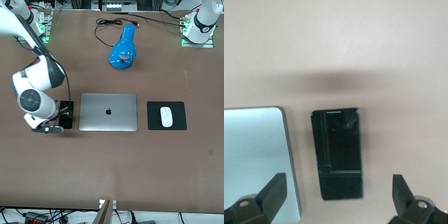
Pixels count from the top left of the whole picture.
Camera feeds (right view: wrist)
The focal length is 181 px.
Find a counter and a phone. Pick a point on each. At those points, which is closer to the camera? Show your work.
Counter: pixel (343, 56), depth ~ 24.9 cm
Phone: pixel (339, 151), depth ~ 28.2 cm
Comparison: 24.9 < 28.2
Closer: counter
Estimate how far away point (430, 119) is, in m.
0.278
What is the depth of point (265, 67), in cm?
25.1
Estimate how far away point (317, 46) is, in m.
0.245
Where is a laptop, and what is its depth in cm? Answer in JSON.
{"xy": [245, 158], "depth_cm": 28.1}
